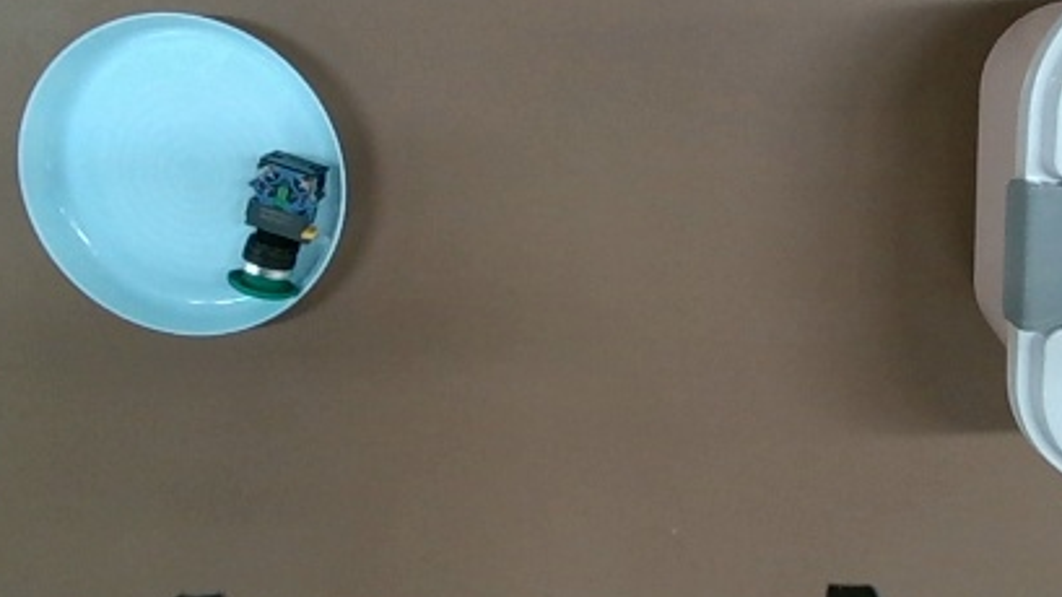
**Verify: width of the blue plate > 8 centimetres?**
Yes.

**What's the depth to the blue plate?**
Roughly 57.1 centimetres from the viewpoint.

